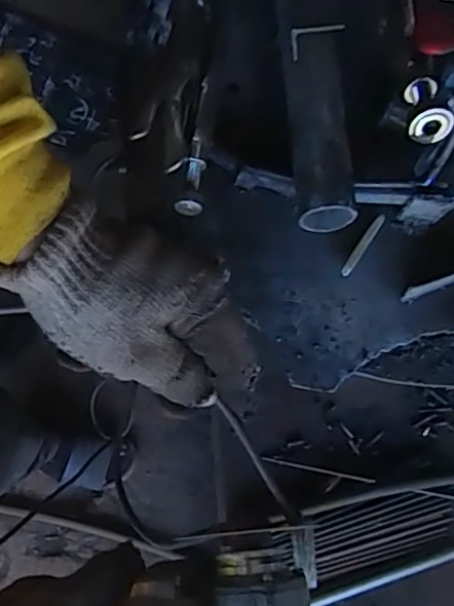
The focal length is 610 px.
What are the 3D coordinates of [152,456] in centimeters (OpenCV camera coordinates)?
(-14.3, 29.4, 114.2)

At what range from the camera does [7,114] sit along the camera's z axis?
0.834 feet

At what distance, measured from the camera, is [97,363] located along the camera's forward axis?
28.0 centimetres

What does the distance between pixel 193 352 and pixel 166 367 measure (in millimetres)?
20

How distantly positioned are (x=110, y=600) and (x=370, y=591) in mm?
375

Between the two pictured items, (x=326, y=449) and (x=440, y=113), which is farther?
(x=326, y=449)

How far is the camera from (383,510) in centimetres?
63.7

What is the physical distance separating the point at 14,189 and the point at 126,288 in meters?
0.064

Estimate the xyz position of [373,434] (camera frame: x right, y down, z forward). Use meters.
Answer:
(0.161, 0.146, 0.678)

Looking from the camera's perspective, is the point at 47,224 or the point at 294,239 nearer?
the point at 47,224

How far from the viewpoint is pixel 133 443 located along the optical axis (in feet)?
3.703

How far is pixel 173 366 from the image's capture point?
295mm

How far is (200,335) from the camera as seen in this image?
29.7 centimetres

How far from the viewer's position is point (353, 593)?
0.612m

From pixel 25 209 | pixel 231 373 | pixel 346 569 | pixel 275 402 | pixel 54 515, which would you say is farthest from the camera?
pixel 54 515

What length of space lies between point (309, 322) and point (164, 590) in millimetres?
176

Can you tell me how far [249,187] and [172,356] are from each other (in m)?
0.144

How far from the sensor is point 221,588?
1.043 ft

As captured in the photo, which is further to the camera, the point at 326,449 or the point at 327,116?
the point at 326,449

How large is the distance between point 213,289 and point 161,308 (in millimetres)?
29

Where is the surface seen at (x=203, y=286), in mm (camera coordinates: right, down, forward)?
(-11, -8, 290)

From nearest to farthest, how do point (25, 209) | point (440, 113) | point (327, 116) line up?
1. point (440, 113)
2. point (25, 209)
3. point (327, 116)

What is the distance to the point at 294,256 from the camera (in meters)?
0.381
